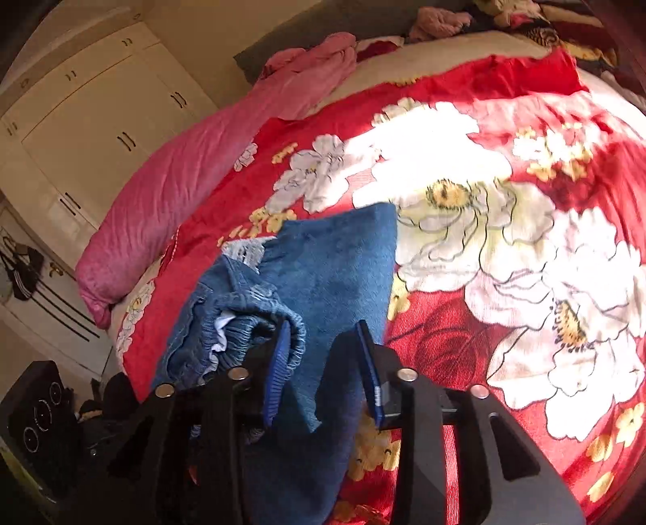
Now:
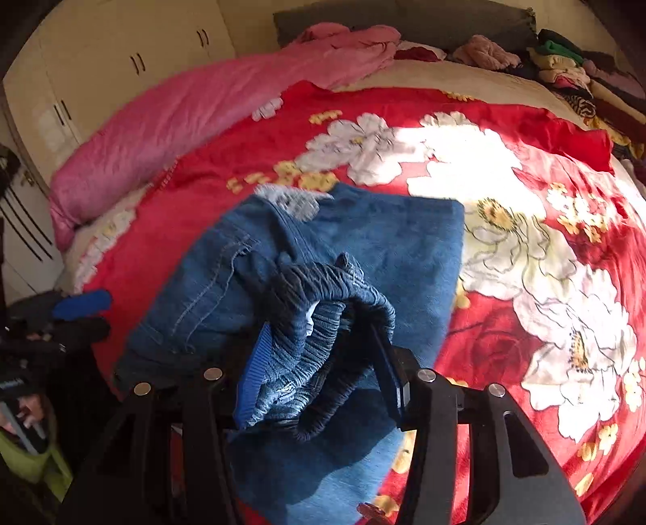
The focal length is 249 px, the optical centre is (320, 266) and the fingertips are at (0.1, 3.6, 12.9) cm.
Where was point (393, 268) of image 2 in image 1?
[323, 288]
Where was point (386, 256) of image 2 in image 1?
[317, 278]
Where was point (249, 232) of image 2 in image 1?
[210, 286]
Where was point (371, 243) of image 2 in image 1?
[307, 270]
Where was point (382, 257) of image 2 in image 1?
[314, 280]
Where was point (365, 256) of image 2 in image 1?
[303, 283]
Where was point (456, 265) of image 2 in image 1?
[383, 272]
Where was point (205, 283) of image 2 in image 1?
[179, 330]
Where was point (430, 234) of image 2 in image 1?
[353, 248]
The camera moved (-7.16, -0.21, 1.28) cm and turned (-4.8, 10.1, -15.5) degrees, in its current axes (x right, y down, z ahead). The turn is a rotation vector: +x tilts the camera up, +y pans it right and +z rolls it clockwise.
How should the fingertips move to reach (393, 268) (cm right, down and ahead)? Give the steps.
In image 1: (323, 288)
Lens distortion: small
Without the rotation = (323, 288) rotated by (4.8, -10.1, 15.5) degrees = (276, 261)
Parallax in x = 276 − 393 = -117 px
Pixels from centre = 276 − 320 = -44 px
Depth = (focal length × move right − pixels from centre × move ahead) / parallax = (249 × (-7.16) − (-44) × 1.28) / (-117) = (-1782.84 − (-56.32)) / (-117) = -1726.52 / (-117) = 14.8 cm
Right of the camera = (x − centre x) × depth / focal length = (393 − 320) × 14.8 / 249 = 4.3 cm
Down from the camera = (y − centre y) × depth / focal length = (268 − 266) × 14.8 / 249 = 0.1 cm
Offset = (right, down, depth) − fingertips = (4.3, 0.1, 14.8) − (0.1, 3.6, 12.9) = (4.2, -3.5, 1.9) cm
Would the fingertips close on that exact spot? no
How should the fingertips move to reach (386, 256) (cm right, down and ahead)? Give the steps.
In image 1: (317, 278)
Lens distortion: small
Without the rotation = (317, 278) rotated by (4.8, -10.1, 15.5) degrees = (273, 250)
Parallax in x = 273 − 386 = -113 px
Pixels from centre = 273 − 320 = -47 px
Depth = (focal length × move right − pixels from centre × move ahead) / parallax = (249 × (-7.16) − (-47) × 1.28) / (-113) = (-1782.84 − (-60.16)) / (-113) = -1722.68 / (-113) = 15.2 cm
Right of the camera = (x − centre x) × depth / focal length = (386 − 320) × 15.2 / 249 = 4.0 cm
Down from the camera = (y − centre y) × depth / focal length = (256 − 266) × 15.2 / 249 = -0.6 cm
Offset = (right, down, depth) − fingertips = (4.0, -0.6, 15.2) − (0.1, 3.6, 12.9) = (3.9, -4.2, 2.3) cm
Would the fingertips close on that exact spot? no
